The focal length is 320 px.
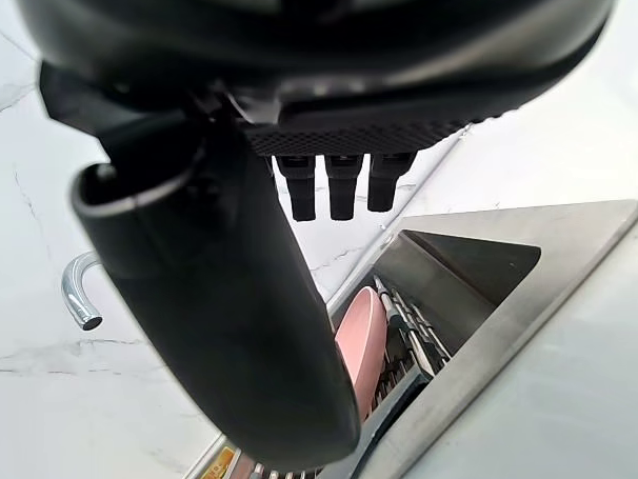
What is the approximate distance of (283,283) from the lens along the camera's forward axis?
63 mm

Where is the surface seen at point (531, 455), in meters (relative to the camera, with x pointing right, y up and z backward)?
(0.048, -0.049, -0.070)

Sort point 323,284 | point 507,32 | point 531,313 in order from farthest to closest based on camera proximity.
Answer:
point 323,284 > point 531,313 > point 507,32

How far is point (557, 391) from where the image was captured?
0.08 m

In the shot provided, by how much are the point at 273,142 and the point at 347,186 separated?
0.266ft

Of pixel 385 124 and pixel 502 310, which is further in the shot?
pixel 502 310

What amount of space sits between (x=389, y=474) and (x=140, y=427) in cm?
73.6

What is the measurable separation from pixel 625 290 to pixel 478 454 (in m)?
0.06

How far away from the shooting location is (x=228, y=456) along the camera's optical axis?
0.52 meters

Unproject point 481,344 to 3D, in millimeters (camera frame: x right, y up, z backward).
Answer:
(57, -37, -112)

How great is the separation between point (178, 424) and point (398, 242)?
0.58m

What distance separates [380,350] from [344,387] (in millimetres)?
213

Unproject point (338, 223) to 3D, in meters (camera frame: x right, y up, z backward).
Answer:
(0.035, 0.030, -0.591)

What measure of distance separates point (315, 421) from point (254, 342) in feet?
0.09

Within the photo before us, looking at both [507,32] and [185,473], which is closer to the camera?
[507,32]

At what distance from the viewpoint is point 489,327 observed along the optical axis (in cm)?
11.4

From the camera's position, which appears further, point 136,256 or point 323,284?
point 323,284

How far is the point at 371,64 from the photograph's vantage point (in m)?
0.05

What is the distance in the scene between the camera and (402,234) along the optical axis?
422 mm

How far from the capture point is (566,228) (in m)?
0.11

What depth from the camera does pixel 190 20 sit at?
4.2 centimetres

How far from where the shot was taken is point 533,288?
0.349ft

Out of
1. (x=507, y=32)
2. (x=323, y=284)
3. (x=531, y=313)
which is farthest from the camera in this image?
(x=323, y=284)
